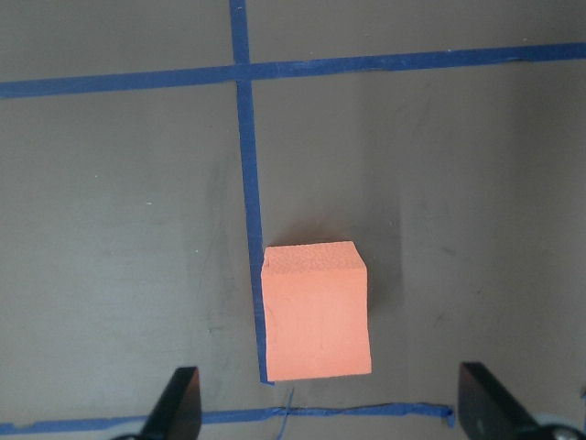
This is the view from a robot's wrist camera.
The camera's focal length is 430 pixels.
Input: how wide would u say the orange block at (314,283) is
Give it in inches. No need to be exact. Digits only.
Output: 2
